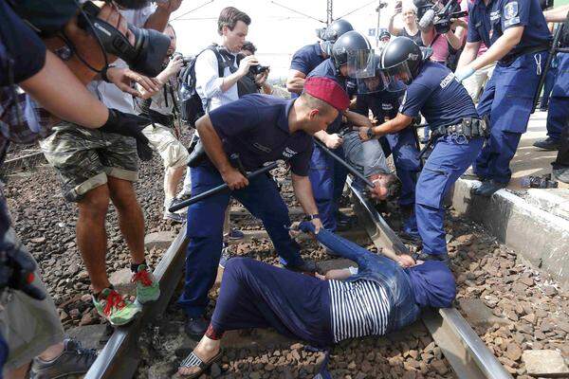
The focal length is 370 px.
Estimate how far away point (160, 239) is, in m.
3.72
